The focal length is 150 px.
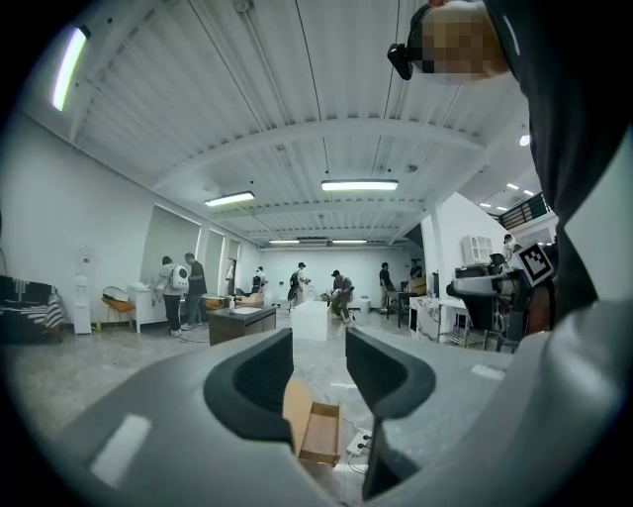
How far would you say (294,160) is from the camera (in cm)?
202.6

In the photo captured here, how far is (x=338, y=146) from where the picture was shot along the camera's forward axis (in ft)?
5.690

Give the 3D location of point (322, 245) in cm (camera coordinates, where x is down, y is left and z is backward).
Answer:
(-38.6, -15.7, -510.6)

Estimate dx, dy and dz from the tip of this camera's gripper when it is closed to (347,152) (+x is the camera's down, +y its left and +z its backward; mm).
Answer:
(-1517, -406, -1736)

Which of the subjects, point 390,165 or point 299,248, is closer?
point 390,165

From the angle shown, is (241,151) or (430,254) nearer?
(241,151)

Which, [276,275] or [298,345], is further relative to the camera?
[276,275]

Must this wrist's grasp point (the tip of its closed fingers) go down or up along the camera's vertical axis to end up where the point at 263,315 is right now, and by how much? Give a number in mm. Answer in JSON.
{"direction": "down", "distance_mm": 640}

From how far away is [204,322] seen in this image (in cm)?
285.6

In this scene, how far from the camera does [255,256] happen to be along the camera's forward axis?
5.484 meters

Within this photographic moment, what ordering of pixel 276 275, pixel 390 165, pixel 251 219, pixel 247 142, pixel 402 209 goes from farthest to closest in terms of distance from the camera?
1. pixel 276 275
2. pixel 251 219
3. pixel 402 209
4. pixel 390 165
5. pixel 247 142

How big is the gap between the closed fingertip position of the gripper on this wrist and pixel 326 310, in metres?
2.900

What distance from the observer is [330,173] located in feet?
7.621

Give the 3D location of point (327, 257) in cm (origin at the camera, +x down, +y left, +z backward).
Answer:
(5.8, -33.1, -516.6)

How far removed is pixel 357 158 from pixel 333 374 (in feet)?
9.571

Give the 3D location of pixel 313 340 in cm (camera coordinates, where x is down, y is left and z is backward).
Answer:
(159.3, 10.1, -261.6)

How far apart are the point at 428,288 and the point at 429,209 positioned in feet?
5.907

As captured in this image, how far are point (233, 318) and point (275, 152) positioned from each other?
7.085 feet

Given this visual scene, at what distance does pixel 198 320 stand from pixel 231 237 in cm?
295.3

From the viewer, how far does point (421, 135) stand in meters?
1.187

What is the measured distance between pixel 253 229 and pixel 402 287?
5.196m

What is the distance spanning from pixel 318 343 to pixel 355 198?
299.3 cm

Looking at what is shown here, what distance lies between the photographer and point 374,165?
2.052 meters

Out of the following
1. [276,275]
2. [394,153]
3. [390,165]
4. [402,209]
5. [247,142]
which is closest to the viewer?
[247,142]

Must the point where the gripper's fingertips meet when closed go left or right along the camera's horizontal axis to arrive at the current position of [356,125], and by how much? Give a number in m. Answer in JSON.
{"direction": "right", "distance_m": 0.407}

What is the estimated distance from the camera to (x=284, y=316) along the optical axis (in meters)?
4.499

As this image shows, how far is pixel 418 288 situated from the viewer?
3398 millimetres
